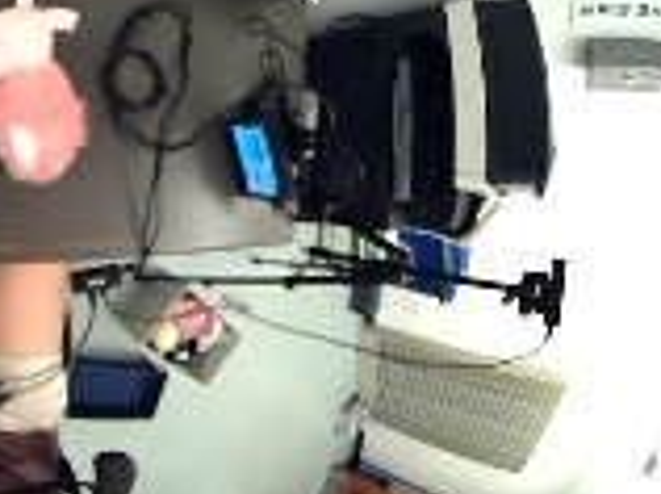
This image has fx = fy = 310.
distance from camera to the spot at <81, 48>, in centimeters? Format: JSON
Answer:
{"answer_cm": 23.5}
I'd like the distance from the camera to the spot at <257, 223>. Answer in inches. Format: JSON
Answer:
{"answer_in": 20.0}
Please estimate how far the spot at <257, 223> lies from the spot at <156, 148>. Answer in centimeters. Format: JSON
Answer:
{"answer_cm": 21.5}
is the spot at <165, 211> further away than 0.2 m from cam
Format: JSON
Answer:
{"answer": true}
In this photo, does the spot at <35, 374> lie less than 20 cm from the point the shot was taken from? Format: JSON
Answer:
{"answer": false}
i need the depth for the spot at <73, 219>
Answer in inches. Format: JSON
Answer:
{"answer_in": 10.9}
